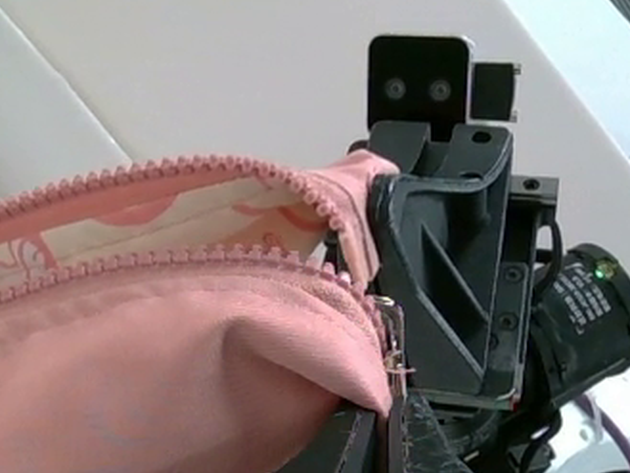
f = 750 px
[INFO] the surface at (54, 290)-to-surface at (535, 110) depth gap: 0.588 meters
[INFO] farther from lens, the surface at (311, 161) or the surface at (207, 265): The surface at (311, 161)
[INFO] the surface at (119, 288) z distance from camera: 0.135 meters
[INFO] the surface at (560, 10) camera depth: 1.860 meters
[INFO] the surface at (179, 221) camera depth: 0.147 meters
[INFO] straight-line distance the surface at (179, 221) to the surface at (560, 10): 1.909 meters
